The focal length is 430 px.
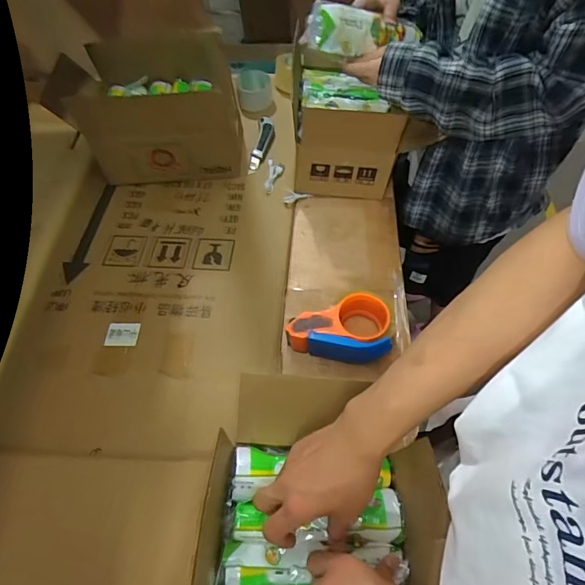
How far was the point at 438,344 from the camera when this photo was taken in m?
0.354

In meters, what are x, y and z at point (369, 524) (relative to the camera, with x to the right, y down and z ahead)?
(0.077, 0.234, 0.429)

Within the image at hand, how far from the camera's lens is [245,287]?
0.727 m

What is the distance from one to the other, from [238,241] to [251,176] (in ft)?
0.550

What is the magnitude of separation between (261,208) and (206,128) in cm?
17.3

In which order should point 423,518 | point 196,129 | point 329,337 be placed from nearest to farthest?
1. point 423,518
2. point 329,337
3. point 196,129

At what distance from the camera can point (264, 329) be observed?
686 mm

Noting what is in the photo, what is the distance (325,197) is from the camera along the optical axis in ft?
2.756

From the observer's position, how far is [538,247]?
0.333 m

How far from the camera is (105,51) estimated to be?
82.2 cm

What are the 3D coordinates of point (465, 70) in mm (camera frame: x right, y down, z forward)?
(235, -302, 578)

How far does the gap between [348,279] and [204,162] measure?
0.364 m

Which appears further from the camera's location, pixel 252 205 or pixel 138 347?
pixel 252 205

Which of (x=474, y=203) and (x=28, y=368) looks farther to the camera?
(x=474, y=203)

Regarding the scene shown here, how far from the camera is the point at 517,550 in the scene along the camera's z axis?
0.808 ft

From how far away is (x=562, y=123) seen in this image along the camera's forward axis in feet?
1.920

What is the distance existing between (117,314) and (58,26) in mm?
724

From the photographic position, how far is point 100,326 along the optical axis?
0.692m

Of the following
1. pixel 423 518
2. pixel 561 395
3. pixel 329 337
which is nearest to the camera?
pixel 561 395

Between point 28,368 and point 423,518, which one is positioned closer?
point 423,518

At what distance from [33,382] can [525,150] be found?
2.884ft

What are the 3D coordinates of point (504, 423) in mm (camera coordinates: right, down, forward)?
(157, 97, 314)

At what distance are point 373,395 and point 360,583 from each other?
0.149 meters
